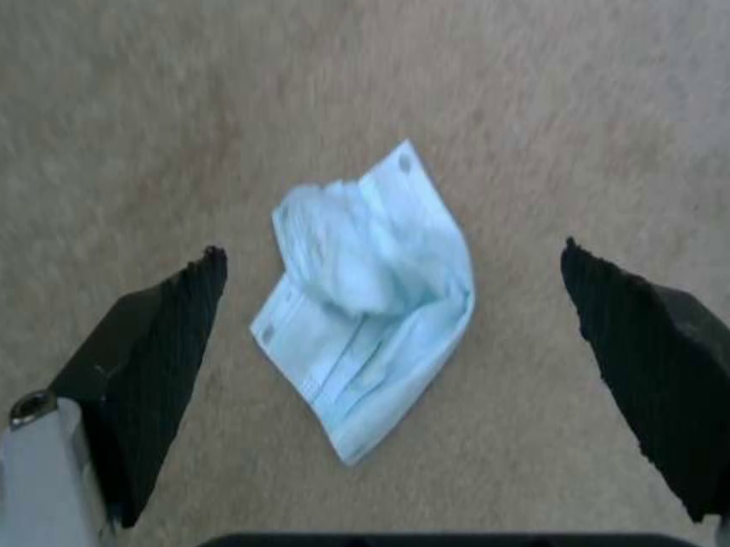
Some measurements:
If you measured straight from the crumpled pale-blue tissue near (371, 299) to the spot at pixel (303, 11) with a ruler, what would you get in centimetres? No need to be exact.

14cm

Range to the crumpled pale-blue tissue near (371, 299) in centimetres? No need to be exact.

19cm

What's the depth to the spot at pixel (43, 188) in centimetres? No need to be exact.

21cm

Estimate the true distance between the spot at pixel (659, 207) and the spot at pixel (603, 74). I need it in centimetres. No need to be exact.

7cm

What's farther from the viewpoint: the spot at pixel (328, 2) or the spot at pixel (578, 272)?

The spot at pixel (328, 2)

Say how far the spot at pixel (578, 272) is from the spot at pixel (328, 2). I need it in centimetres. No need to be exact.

20cm

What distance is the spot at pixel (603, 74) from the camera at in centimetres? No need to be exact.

25cm

